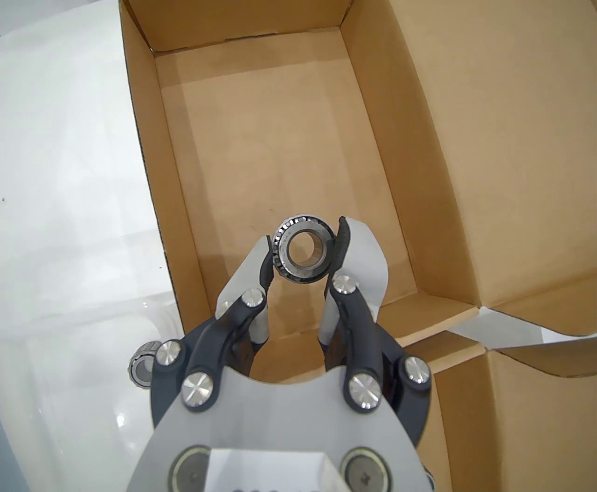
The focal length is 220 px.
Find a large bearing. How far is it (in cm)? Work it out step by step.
Location: (308, 270)
Endpoints: (295, 281), (309, 215)
Apparent size = sqrt((309 - 295)^2 + (281 - 215)^2) = 67 px
Real size ≈ 3.9 cm
Depth = focal length * real size / apparent size = 220 * 3.9 / 67 = 12.8 cm
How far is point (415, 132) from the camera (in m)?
0.180
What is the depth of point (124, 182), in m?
0.208
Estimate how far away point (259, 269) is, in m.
0.106
